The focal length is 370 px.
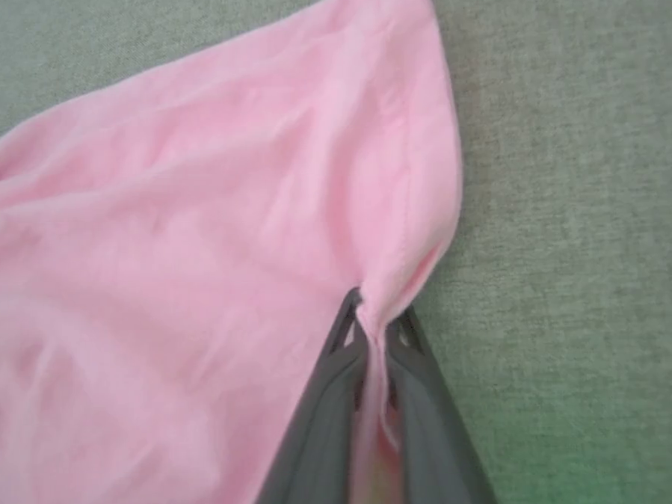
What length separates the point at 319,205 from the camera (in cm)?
10.2

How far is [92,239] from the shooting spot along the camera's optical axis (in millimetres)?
127

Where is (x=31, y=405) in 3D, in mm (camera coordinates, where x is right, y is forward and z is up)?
(-95, 122, -48)

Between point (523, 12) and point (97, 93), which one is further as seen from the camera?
point (97, 93)

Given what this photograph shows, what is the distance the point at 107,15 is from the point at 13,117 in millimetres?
63

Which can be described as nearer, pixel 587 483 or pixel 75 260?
pixel 587 483

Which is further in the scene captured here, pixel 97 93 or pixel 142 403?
pixel 97 93

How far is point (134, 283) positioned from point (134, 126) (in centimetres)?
5.5

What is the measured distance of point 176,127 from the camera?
128 mm

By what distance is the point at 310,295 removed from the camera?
101mm

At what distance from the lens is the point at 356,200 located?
0.333 ft

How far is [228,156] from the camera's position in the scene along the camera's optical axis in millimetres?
117

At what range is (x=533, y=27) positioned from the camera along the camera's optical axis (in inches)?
4.01

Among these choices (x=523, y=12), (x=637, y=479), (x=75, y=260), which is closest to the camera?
(x=637, y=479)

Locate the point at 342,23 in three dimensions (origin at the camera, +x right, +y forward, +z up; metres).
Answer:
(0.002, 0.115, 0.072)

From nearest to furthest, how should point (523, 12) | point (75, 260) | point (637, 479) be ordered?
point (637, 479) < point (523, 12) < point (75, 260)

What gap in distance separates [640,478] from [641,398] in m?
0.018

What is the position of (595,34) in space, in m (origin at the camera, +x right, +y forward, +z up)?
(0.074, 0.095, 0.063)

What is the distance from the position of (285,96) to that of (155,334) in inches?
3.22

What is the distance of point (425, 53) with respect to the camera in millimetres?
99

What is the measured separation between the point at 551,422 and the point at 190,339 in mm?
97

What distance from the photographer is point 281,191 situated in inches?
4.35
